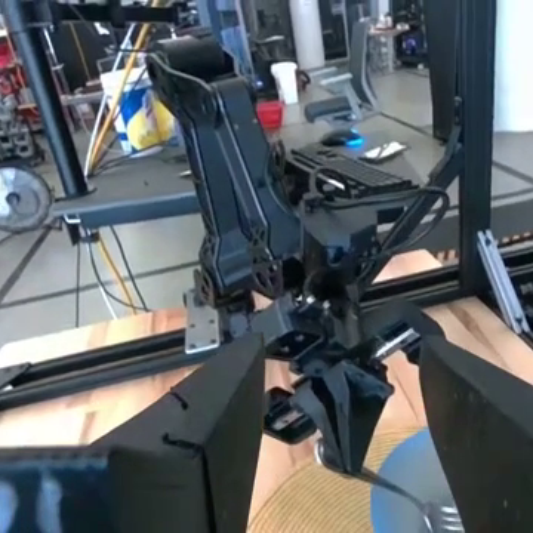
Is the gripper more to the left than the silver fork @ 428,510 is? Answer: Yes
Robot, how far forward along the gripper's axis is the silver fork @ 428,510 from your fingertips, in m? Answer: Approximately 0.220 metres
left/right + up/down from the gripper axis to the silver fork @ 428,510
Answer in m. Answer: 0.097 metres to the right, then 0.278 metres down
